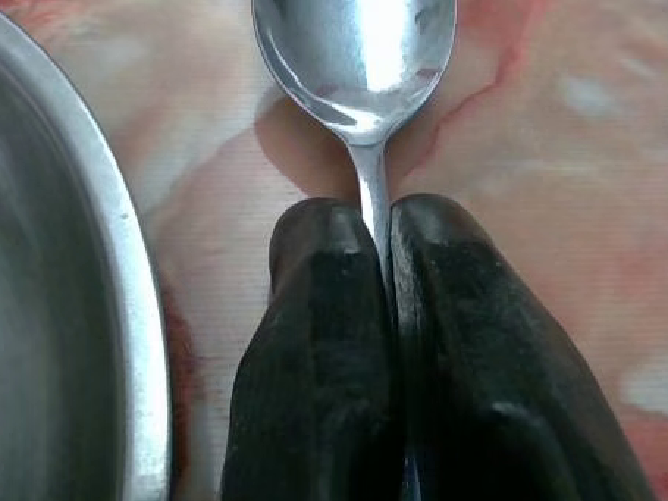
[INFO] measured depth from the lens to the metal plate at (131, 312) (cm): 7
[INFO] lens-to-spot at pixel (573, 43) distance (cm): 14
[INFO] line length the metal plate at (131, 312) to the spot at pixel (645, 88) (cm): 12
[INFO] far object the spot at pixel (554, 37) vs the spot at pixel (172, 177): spot at pixel (554, 37)
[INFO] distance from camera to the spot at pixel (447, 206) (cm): 9
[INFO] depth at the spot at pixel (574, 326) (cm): 10
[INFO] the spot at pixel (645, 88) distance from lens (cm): 13
